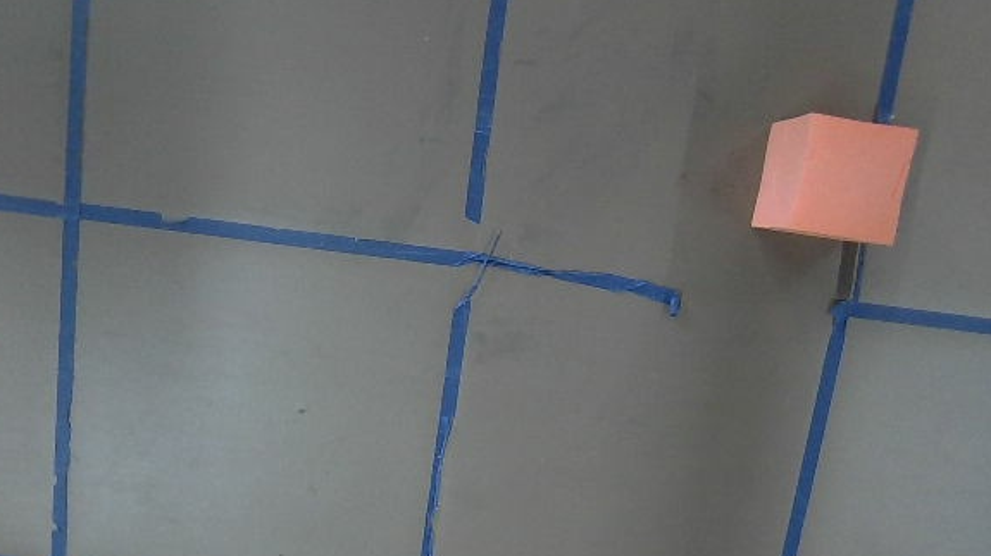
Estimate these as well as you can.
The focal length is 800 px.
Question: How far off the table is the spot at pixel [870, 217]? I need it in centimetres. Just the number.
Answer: 5.8

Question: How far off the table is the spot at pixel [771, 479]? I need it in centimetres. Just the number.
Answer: 0.0

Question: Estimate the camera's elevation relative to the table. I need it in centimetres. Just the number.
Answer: 49.6

